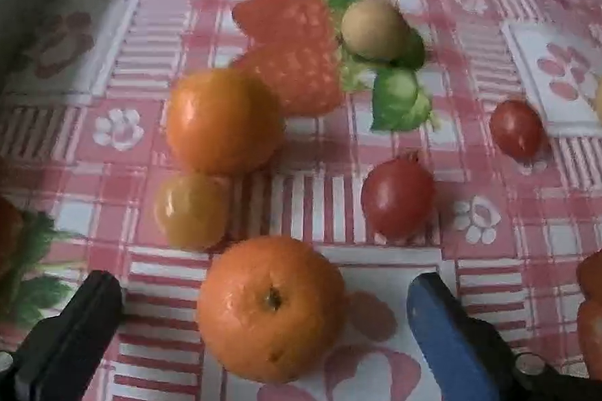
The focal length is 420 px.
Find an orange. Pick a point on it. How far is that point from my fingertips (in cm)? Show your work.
Where the fingertips would meet: pixel (261, 272), depth ≈ 13.1 cm
Orange: pixel (270, 304), depth ≈ 9.2 cm
Forward = object depth − fingertip depth = 9.2 − 13.1 = -3.9 cm
Right of the fingertips ≈ 0.2 cm
Down from the fingertips ≈ -0.3 cm
Total distance = √(forward² + right² + down²) = √((-3.9)² + 0.2² + (-0.3)²) = 3.9 cm
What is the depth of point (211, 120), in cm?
11.9
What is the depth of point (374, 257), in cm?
12.8
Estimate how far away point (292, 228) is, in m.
0.133
